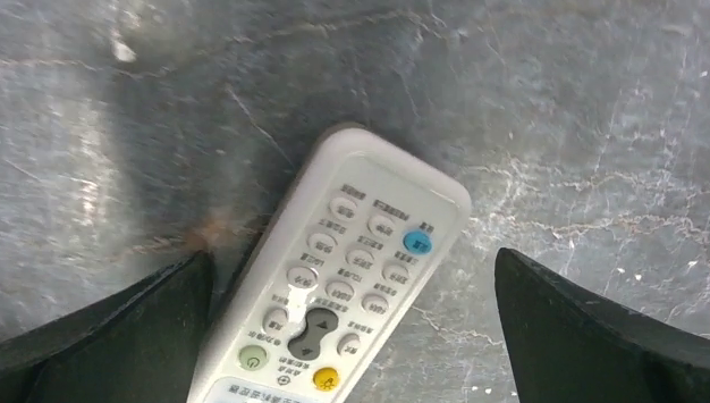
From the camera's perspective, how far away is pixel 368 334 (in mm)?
146

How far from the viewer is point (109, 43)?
122mm

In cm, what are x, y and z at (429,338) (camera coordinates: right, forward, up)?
(2.8, 18.6, -5.2)

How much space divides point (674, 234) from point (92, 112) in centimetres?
21.0

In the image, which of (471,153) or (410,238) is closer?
(410,238)

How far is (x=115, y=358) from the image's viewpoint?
90 mm

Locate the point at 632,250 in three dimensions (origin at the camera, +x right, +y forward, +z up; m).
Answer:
(0.109, 0.192, -0.019)

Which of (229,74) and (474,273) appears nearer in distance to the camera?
(229,74)

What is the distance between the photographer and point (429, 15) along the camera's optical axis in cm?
13.7

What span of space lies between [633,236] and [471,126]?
8.8 cm

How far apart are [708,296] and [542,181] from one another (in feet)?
0.372

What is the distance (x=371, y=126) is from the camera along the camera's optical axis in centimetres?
14.6

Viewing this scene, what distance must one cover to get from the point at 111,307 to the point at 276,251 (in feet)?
0.140

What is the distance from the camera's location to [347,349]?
0.146 m

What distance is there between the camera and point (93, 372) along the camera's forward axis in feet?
0.272

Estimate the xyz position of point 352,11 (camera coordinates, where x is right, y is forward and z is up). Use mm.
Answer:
(-1, 132, 51)

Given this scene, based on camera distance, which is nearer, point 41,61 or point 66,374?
point 66,374

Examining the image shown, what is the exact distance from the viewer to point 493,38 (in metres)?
0.143

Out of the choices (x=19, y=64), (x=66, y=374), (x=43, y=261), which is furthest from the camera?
(x=43, y=261)

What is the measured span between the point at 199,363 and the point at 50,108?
79 mm

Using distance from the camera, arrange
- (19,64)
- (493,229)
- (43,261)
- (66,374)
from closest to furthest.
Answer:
1. (66,374)
2. (19,64)
3. (43,261)
4. (493,229)

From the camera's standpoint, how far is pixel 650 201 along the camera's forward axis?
183 mm

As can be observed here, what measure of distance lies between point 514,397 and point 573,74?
13.8cm
